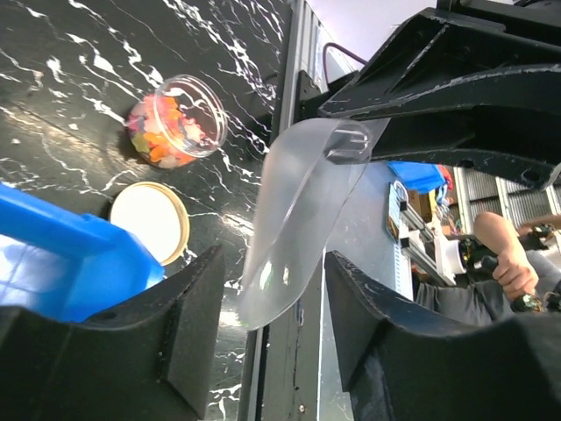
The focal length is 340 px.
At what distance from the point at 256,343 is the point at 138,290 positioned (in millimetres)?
261

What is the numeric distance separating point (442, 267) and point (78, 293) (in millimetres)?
1082

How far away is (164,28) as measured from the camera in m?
0.415

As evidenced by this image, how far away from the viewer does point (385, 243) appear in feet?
2.763

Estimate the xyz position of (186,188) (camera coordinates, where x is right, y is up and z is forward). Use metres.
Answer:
(-0.111, 0.030, 0.395)

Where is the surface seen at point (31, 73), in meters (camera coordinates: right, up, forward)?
(-0.212, 0.119, 0.287)

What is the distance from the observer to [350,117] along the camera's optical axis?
18.4 centimetres

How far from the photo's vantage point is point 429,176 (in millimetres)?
993

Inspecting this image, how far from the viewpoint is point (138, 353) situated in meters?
0.066

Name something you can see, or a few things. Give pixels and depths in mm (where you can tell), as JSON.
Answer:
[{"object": "round lid", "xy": [150, 220], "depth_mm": 346}, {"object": "clear cup", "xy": [177, 118]}]

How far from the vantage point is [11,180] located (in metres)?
0.261

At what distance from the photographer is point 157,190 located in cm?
35.7

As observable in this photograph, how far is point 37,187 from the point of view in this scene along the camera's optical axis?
27.4 centimetres

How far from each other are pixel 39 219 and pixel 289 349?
35.6 centimetres

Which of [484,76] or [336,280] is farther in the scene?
[484,76]

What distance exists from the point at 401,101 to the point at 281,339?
37.9 centimetres

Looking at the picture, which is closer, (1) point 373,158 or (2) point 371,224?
(1) point 373,158

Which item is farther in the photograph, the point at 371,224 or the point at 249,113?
the point at 371,224
